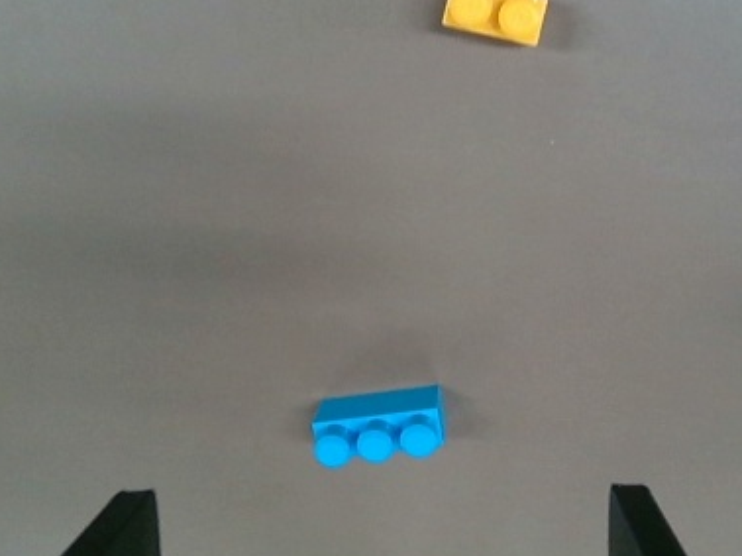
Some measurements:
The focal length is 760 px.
1. Looking at the image, is the yellow block @ (483,8) situated on the gripper's left or right?
Right
2. Which side of the fingers is the blue brick @ (362,425) on, and how far over?
Left 4.5 cm
3. What's the approach distance from the fingertips to the blue brick @ (362,425)?
38.8 cm
4. If the gripper moves 70 cm in the direction it points, is it still short of the yellow block @ (483,8), or not? (yes/no)
No
